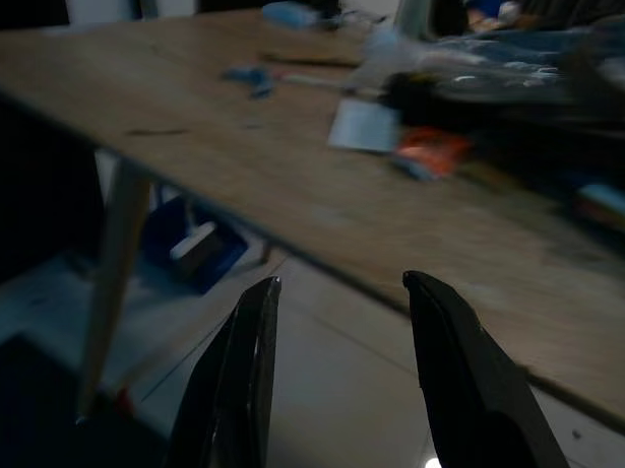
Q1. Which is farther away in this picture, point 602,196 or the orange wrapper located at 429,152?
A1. the orange wrapper located at 429,152

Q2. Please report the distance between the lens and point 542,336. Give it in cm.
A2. 22.9 cm

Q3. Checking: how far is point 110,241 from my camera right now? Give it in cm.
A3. 55.6 cm

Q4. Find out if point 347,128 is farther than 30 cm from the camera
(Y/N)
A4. Y

